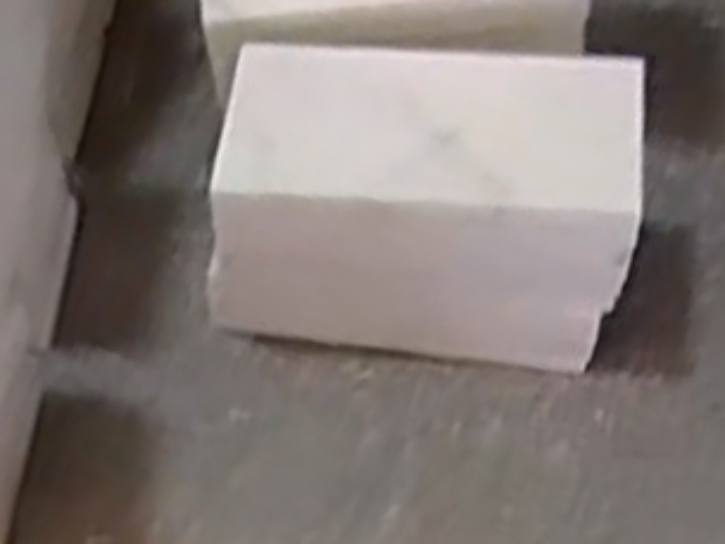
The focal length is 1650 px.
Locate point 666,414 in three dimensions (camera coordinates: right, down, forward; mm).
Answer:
(117, 55, 631)

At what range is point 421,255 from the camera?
59.7cm

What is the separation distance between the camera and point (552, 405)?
0.634 m

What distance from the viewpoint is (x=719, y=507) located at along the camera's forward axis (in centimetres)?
60.3

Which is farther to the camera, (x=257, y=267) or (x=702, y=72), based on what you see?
(x=702, y=72)

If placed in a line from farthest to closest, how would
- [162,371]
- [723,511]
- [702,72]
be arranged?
[702,72] → [162,371] → [723,511]

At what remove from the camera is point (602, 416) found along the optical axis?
0.629 metres

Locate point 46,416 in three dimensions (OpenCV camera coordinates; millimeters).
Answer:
(-123, 57, 643)

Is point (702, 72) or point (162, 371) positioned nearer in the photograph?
point (162, 371)

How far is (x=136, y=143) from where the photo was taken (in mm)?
747

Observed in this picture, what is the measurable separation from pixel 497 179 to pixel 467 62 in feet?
0.205

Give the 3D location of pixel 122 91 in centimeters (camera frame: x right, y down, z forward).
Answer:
(-11.2, -8.4, 77.6)

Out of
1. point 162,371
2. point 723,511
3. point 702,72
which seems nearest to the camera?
point 723,511

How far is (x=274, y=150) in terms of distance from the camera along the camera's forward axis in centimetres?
60.2

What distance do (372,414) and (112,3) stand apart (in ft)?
0.887

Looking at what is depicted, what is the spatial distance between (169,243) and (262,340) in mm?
71

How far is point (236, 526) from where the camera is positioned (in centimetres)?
60.8

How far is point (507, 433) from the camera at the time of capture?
62.8cm

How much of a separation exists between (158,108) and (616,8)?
0.219 metres

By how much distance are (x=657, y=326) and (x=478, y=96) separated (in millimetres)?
124

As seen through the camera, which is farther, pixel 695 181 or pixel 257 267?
pixel 695 181

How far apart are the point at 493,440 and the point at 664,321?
0.300 feet

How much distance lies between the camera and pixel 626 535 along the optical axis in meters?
0.594
